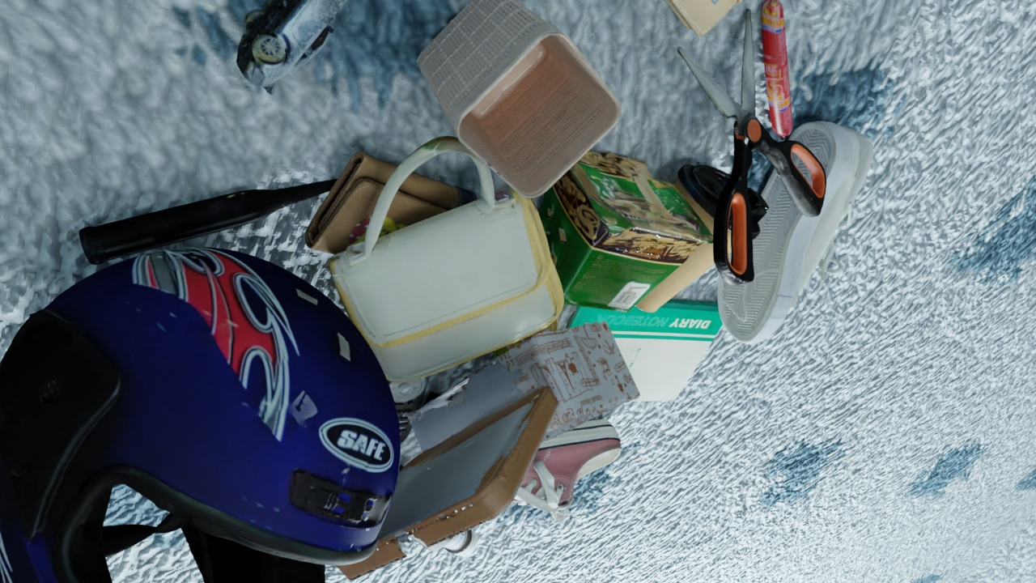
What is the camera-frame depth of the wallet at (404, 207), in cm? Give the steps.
Edges: (308, 247), (461, 188)
Physical size across the view ≈ 12.8 cm
Size in the image = sqrt((461 - 308)^2 + (247 - 188)^2) = 164 px
Focal length ≈ 740 px
Distance from the camera = focal length * physical size / size in the image = 740 * 12.8 / 164 = 57.8 cm
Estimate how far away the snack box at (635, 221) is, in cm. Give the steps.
Edges: (565, 300), (679, 192)
Physical size across the view ≈ 13.5 cm
Size in the image = sqrt((679 - 565)^2 + (300 - 192)^2) = 157 px
Distance from the camera = focal length * physical size / size in the image = 740 * 13.5 / 157 = 63.6 cm
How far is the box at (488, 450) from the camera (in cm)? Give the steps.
Edges: (340, 569), (632, 376)
Physical size across the view ≈ 28.9 cm
Size in the image = sqrt((632 - 340)^2 + (569 - 376)^2) = 350 px
Distance from the camera = focal length * physical size / size in the image = 740 * 28.9 / 350 = 61.1 cm
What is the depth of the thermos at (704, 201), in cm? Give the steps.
Edges: (699, 164), (653, 312)
Physical size across the view ≈ 14.6 cm
Size in the image = sqrt((699 - 653)^2 + (312 - 164)^2) = 155 px
Distance from the camera = focal length * physical size / size in the image = 740 * 14.6 / 155 = 69.7 cm
